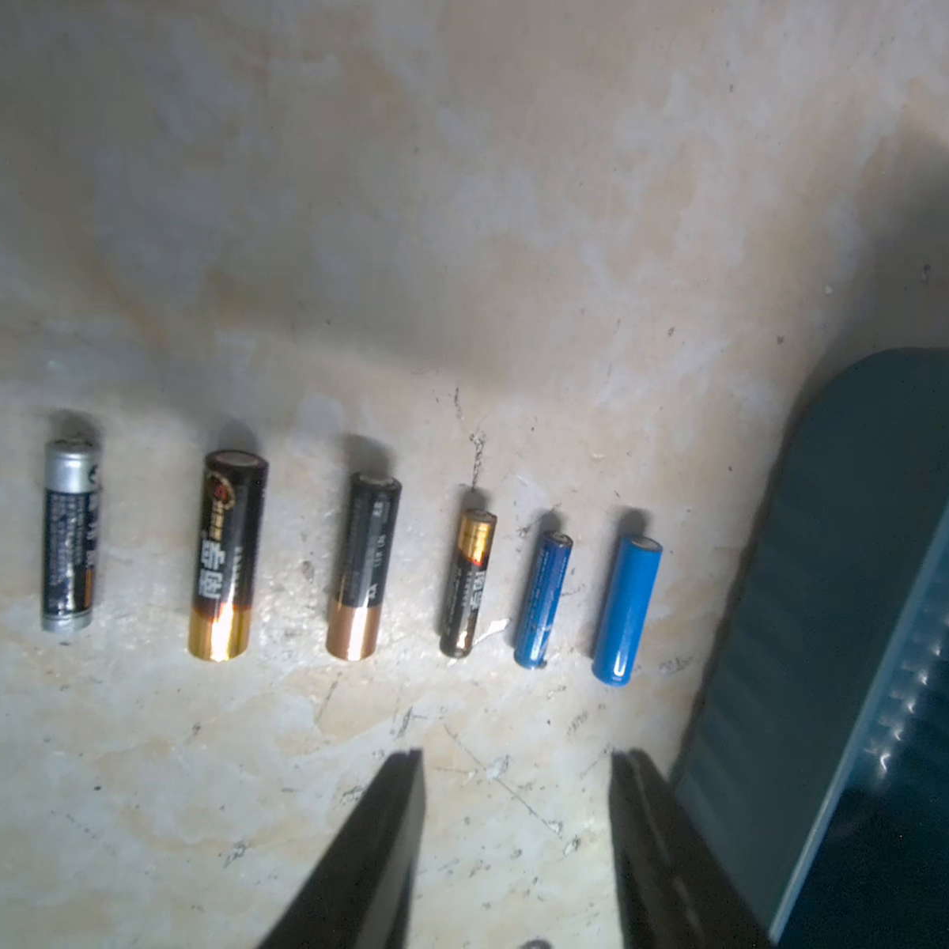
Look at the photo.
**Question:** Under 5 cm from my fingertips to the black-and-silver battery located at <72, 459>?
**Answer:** no

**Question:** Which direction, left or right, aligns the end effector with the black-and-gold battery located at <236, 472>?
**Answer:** left

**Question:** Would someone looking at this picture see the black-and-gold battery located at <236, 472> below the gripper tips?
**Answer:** no

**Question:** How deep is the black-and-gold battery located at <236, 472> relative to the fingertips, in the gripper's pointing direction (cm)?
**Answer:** ~4.9 cm

